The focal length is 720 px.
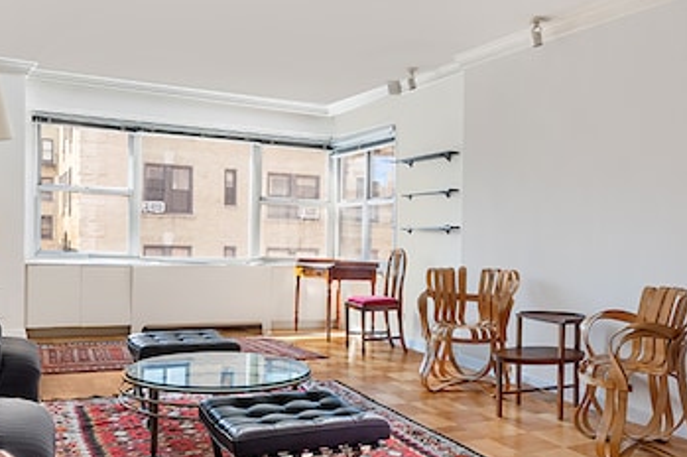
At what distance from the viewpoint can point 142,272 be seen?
24.0 feet

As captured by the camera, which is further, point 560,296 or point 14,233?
point 14,233

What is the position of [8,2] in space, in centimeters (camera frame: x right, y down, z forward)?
(-214, -144, 479)

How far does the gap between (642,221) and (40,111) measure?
18.5 feet

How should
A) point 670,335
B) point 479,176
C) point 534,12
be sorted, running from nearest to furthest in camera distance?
point 670,335 → point 534,12 → point 479,176

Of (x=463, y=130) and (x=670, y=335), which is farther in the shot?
(x=463, y=130)

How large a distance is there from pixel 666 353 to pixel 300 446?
201cm

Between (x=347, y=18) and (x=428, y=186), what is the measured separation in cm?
206

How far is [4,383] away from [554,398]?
330 centimetres

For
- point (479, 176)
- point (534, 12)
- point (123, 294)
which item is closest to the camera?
point (534, 12)

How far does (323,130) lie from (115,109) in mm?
2309

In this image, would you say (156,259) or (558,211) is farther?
(156,259)

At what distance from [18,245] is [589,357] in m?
5.16

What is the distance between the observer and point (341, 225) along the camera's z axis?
8.44 metres

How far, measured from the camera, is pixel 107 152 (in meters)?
7.60

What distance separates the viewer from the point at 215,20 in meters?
4.98

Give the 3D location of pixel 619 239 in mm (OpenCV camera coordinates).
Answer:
(1666, 69, 4350)

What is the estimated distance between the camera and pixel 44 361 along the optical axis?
18.8 ft

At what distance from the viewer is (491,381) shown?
17.2ft

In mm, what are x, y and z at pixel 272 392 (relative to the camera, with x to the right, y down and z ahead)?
(-304, 709, 3086)

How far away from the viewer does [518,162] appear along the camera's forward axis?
5.26 metres

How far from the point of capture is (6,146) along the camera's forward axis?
21.6 feet

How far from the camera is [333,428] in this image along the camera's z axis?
252 cm
